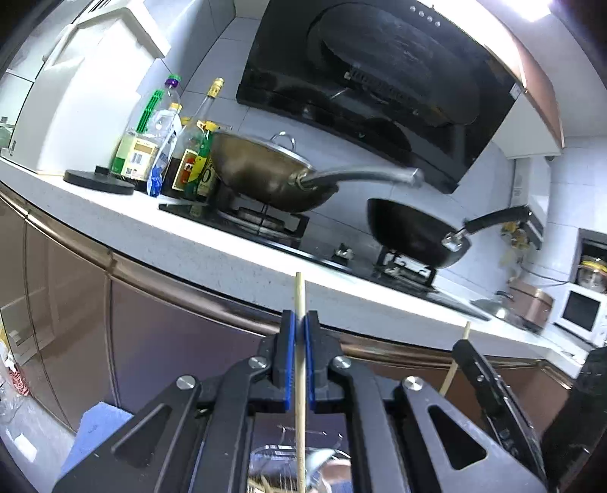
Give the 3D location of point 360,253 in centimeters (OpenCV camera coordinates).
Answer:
(22.3, -0.7, 84.3)

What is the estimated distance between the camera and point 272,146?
0.380 meters

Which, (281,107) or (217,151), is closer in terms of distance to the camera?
(217,151)

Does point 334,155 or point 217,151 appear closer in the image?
point 217,151

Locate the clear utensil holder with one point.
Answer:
(293,470)

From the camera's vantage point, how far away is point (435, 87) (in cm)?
42.7

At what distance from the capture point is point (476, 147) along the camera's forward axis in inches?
23.83

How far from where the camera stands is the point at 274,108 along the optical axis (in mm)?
666

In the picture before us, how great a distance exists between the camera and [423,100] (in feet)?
1.455

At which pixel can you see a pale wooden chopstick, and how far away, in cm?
(299,292), 13.4 cm

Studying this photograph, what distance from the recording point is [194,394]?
0.202ft

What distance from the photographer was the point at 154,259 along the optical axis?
21.3cm

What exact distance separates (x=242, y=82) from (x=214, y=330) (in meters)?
0.749

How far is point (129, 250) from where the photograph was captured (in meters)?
0.208

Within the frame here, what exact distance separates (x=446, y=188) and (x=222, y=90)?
954mm

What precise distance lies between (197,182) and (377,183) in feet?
2.019

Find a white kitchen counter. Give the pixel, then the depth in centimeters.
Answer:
[190, 242], 21.4 centimeters

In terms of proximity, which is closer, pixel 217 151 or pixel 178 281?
pixel 178 281

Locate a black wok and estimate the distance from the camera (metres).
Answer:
[409,231], 0.486 metres

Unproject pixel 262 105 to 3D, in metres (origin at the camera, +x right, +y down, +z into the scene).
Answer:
(-0.127, -0.505, 0.663)

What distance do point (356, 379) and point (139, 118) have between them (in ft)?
1.893

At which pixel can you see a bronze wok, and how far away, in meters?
(262, 178), 0.438 meters

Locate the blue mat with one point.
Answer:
(94, 421)
